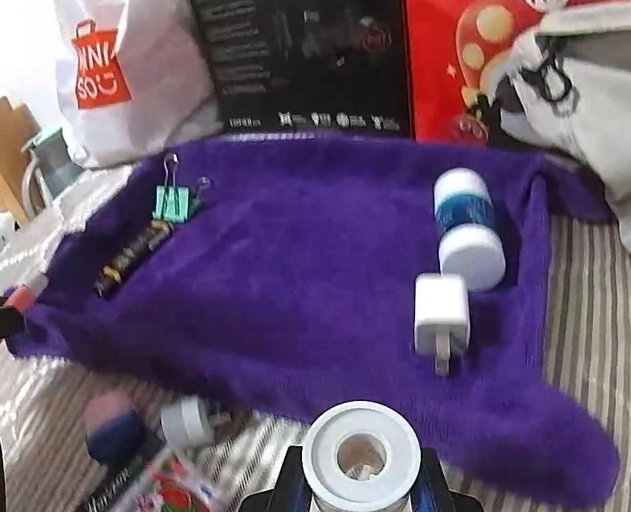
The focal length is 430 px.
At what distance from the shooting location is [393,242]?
0.885 feet

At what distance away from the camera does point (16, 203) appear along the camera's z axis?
81.7 cm

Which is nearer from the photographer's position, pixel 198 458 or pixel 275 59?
pixel 198 458

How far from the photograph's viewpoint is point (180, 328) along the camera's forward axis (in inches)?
9.92

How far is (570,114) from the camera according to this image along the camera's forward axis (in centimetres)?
20.2

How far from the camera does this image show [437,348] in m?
0.19

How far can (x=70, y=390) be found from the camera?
242mm

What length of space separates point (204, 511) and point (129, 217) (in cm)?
26.4

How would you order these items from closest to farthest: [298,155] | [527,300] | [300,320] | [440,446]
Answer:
[440,446] < [527,300] < [300,320] < [298,155]

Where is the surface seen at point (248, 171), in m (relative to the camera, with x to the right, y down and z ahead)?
(-0.058, -0.074, 0.361)

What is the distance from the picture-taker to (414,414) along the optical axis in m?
0.15

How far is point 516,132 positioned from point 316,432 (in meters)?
0.30

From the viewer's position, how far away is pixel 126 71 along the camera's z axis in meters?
0.38

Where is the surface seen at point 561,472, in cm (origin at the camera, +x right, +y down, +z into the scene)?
(9.7, 8.1, 13.0)

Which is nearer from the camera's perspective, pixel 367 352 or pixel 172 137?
pixel 367 352

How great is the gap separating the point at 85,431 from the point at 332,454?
194 millimetres

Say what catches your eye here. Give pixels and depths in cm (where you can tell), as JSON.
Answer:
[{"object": "white tape roll", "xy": [362, 465], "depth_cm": 10.0}, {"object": "black strip", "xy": [102, 503]}]

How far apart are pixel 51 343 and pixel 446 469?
27.4 centimetres
